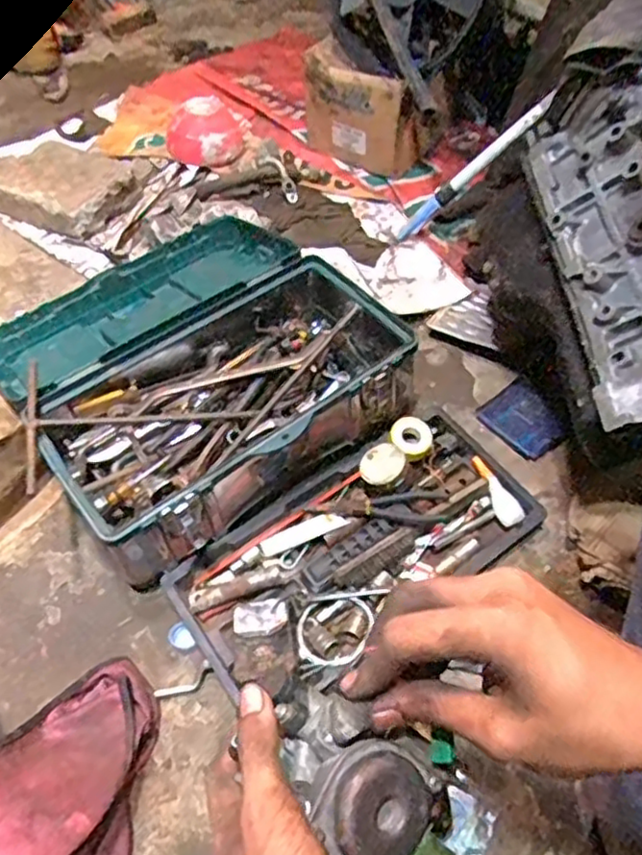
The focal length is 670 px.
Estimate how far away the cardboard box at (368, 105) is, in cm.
123.6
